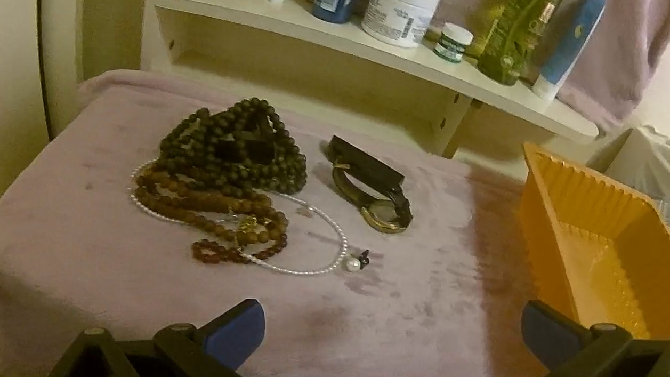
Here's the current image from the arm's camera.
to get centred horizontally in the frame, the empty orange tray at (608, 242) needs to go left.
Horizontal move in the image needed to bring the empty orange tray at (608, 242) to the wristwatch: left.
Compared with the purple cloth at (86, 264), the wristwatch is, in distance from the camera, farther.
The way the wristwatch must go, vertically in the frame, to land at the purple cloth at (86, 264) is down.
